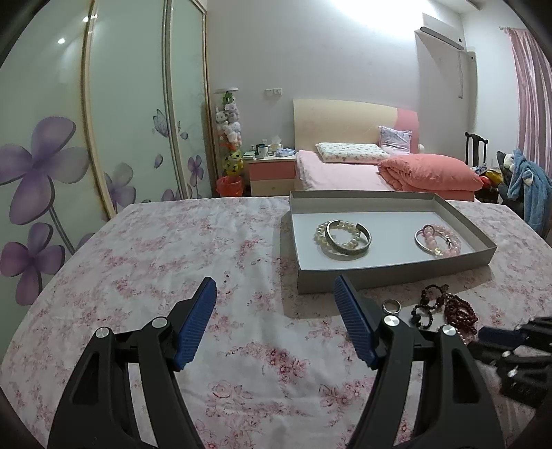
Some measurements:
which is deeper the point at column 357, row 156 or the point at column 258, row 276
Answer in a sentence. Answer: Of the point at column 357, row 156 and the point at column 258, row 276, the camera is farther from the point at column 357, row 156.
Find the depth of the point at column 308, row 271. Answer in a sentence. Answer: Seen from the camera, the point at column 308, row 271 lies at a depth of 19.9 cm.
What's the distance to the point at column 220, row 271 from the camera position? Answer in a sentence. Answer: Looking through the camera, the point at column 220, row 271 is about 25.2 cm away.
The point at column 427, row 85 vs the point at column 305, row 252: how much deeper into the scene is the first? Answer in a sentence. Answer: The depth gap between the point at column 305, row 252 and the farther point at column 427, row 85 is 140.3 cm.
